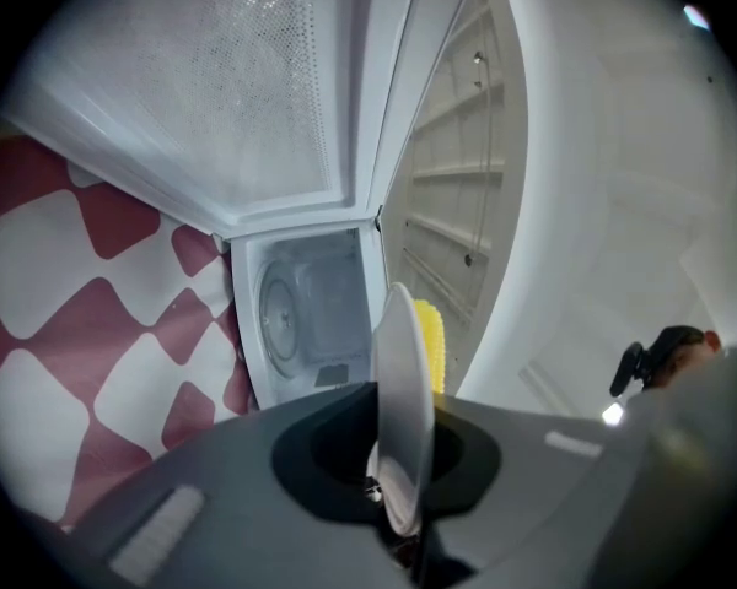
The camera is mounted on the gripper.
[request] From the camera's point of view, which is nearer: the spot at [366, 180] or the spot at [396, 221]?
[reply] spot at [366, 180]
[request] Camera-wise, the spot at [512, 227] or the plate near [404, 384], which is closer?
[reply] plate near [404, 384]
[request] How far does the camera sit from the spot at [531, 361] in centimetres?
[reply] 228.5
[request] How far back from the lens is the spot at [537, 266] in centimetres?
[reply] 130.4
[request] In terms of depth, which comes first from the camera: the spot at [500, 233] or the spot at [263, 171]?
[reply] spot at [263, 171]
